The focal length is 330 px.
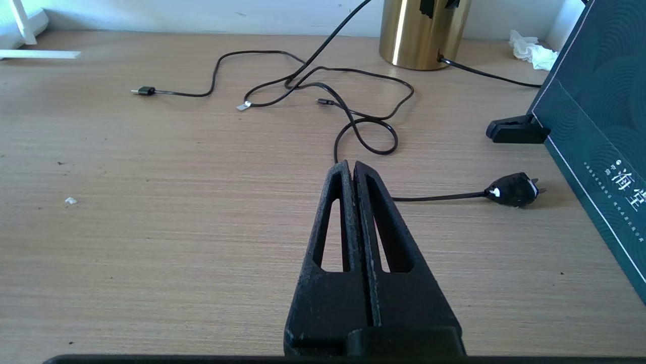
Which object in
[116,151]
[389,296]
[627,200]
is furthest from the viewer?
[116,151]

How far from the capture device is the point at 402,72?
1.556 feet

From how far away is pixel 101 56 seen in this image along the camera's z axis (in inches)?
19.55

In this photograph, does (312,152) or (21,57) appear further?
(21,57)

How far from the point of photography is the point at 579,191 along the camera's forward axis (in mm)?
319

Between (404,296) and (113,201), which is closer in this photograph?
(404,296)

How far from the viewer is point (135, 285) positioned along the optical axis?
249 mm

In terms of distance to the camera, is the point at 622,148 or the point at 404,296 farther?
the point at 622,148

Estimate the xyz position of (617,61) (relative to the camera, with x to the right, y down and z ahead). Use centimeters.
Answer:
(25.3, -10.5, 28.1)

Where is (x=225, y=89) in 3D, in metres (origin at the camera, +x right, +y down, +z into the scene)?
(-0.136, -0.126, 0.438)

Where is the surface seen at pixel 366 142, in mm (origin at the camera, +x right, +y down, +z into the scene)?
(45, -45, 369)

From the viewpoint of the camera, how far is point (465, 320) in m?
0.237

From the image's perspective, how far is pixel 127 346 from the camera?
0.219m

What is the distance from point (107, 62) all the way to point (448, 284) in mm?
551

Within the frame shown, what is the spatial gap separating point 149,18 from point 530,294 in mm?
655

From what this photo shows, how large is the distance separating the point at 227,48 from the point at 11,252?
0.384 m

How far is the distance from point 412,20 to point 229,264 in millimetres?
382

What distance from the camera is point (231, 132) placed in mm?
377

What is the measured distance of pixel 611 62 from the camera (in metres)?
0.286

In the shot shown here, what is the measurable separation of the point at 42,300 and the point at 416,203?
31.5cm

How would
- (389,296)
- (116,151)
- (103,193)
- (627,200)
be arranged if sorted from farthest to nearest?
(116,151) > (103,193) > (627,200) > (389,296)

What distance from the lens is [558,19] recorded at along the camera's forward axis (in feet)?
1.688

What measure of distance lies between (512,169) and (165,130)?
391 mm
